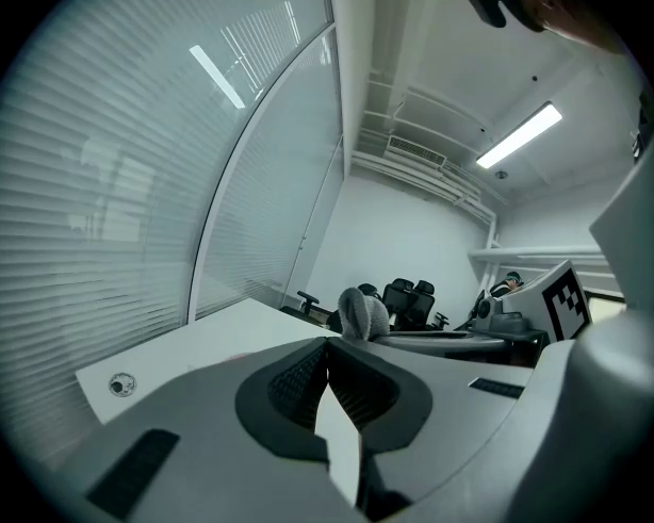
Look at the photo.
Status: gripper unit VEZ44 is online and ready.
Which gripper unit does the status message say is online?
Unit VEZ44
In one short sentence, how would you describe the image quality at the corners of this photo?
The corners are dark and the view is curved, as with a fisheye lens.
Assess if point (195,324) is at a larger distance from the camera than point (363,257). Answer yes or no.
No.
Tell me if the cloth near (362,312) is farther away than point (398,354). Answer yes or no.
Yes.
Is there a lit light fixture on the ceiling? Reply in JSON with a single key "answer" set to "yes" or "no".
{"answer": "yes"}
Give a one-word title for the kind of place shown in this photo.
Office
